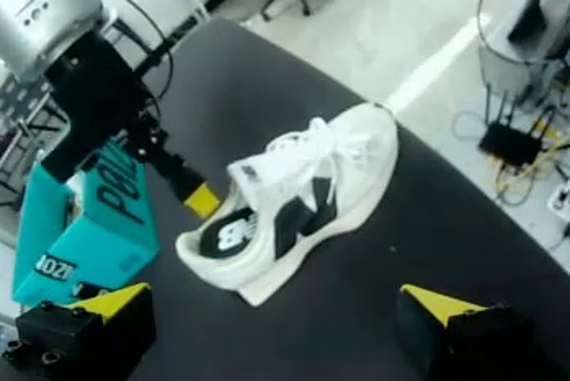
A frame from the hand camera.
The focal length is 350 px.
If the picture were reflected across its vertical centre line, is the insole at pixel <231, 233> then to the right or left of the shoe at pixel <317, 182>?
Right.
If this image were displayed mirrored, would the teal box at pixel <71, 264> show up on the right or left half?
Right.
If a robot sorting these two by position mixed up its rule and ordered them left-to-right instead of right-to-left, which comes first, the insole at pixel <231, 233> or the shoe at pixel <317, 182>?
The insole.
